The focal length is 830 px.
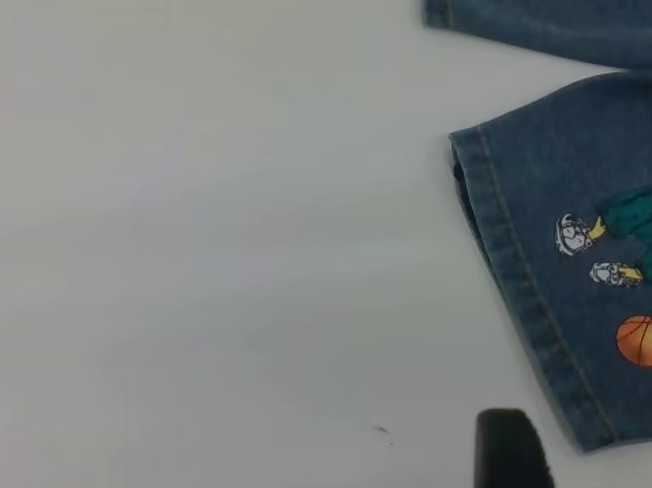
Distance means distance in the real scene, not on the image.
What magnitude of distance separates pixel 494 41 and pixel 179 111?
191mm

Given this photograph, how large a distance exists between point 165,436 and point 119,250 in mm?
109

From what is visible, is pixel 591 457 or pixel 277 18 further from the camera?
pixel 277 18

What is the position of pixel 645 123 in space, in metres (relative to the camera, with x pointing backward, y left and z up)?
(-0.454, -0.175, 0.066)

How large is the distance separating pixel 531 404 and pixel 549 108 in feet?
0.55

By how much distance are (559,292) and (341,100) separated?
0.579 feet

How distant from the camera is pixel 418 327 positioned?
428mm

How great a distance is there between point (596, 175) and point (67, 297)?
28.8cm

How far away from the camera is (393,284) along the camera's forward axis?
441mm

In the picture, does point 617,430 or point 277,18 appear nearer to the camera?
point 617,430

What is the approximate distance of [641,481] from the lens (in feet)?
1.23

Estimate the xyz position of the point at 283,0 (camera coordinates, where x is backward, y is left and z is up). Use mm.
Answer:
(-537, 27, 153)

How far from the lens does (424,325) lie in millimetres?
429

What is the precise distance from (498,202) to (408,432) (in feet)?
0.42

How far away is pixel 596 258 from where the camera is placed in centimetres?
41.6

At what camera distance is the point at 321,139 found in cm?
48.4

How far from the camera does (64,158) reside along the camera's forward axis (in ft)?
1.61

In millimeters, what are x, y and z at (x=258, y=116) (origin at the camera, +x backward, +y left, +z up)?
(-495, 39, 75)

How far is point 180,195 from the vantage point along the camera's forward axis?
47.4 cm

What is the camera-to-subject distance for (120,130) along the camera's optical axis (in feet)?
1.63
